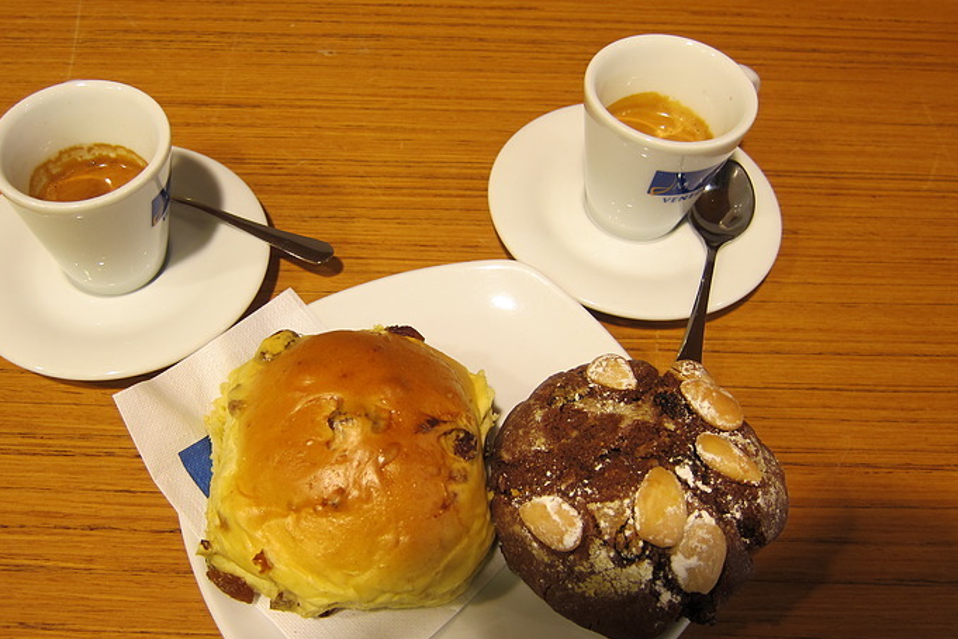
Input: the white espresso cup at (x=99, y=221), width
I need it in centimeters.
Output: The physical width of the white espresso cup at (x=99, y=221) comes out to 6.4cm.
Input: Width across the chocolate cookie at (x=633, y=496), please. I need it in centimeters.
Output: The chocolate cookie at (x=633, y=496) is approximately 9.1cm in width.
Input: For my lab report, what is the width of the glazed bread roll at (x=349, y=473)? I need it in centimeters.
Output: Measured across, the glazed bread roll at (x=349, y=473) comes to 10.5cm.
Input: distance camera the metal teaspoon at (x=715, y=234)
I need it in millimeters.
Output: The range from the camera to the metal teaspoon at (x=715, y=234) is 370mm.
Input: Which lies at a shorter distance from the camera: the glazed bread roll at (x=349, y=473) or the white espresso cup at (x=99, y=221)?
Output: When the glazed bread roll at (x=349, y=473) and the white espresso cup at (x=99, y=221) are compared by distance to the camera, the closer is the glazed bread roll.
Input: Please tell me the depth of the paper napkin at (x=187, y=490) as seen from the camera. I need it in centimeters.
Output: Measured from the camera, the paper napkin at (x=187, y=490) is 30.7cm away.
